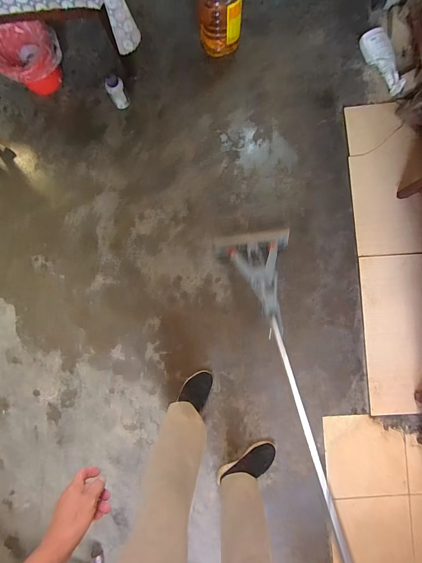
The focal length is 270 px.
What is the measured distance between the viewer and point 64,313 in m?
1.06

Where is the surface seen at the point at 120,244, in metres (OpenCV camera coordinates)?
(-0.360, -0.149, 1.074)

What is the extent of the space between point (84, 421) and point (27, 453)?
0.869ft

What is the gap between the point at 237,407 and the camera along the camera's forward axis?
1.03 m

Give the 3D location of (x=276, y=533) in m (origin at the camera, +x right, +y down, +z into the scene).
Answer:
(0.248, 0.951, 1.008)

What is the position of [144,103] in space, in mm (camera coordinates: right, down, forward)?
(-270, -728, 1095)

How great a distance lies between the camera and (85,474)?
0.48 m

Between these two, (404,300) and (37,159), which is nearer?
(404,300)

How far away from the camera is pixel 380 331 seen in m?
1.04

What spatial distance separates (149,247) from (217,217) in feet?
0.97

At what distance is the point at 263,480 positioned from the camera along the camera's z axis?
1019 mm

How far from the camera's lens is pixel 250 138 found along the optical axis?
42.20 inches

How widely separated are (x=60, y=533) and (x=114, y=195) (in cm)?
102.2

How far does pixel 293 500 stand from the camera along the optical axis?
3.307 feet

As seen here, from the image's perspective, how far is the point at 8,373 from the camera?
1066mm

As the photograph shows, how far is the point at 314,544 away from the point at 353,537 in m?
0.15

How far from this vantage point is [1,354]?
3.549 ft

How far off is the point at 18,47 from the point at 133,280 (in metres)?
1.01

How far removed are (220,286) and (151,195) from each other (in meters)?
0.47
